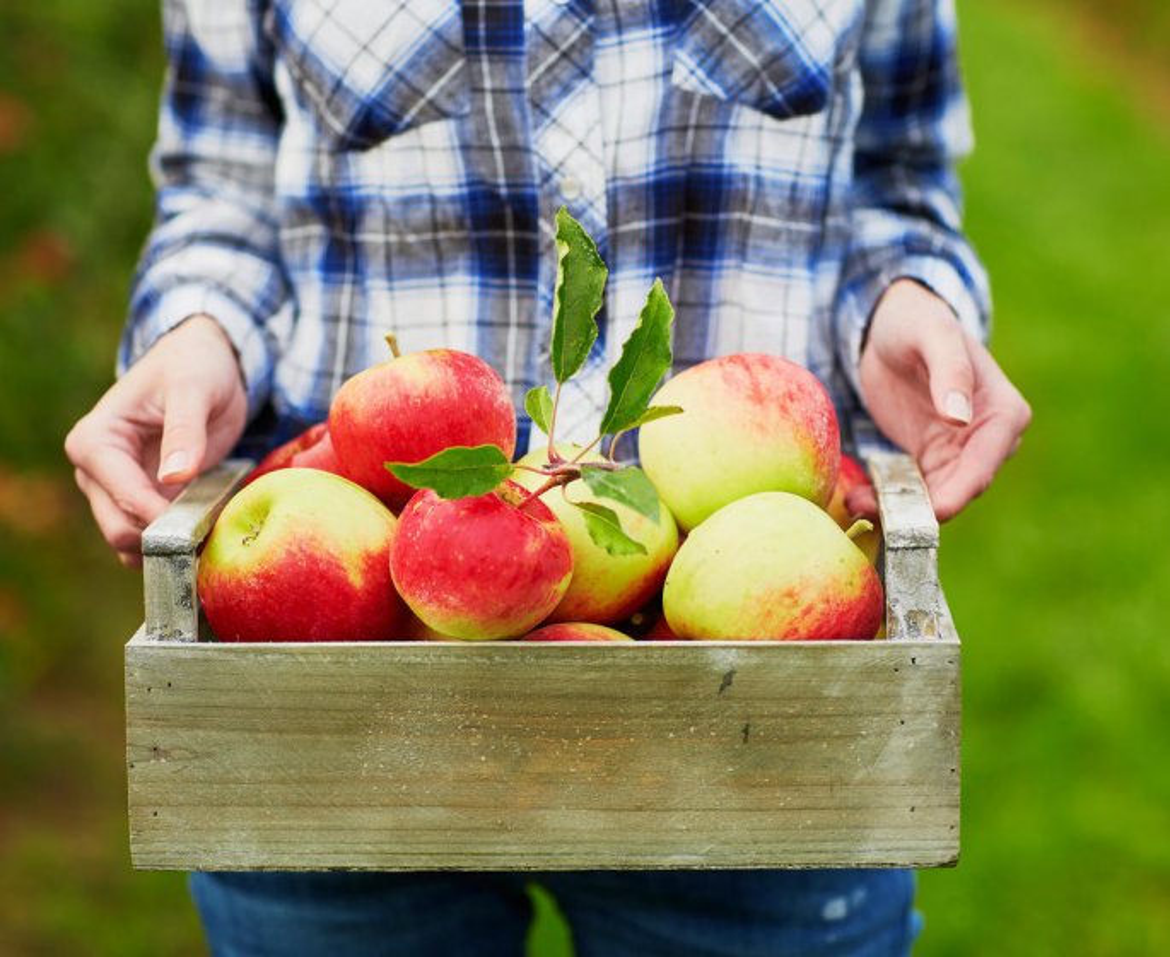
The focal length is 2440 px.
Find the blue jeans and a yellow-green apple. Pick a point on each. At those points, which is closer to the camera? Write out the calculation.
Blue jeans: pixel (576, 896), depth ≈ 117.2 cm
Yellow-green apple: pixel (772, 576), depth ≈ 95.3 cm
Depths: 95.3 < 117.2
Closer: yellow-green apple
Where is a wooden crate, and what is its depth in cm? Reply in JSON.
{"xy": [544, 735], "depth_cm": 92.9}
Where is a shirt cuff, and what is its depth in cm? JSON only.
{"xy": [226, 320], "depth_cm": 115.1}
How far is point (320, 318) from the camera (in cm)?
117.2
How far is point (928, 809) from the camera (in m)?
0.933
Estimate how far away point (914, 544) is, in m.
0.955
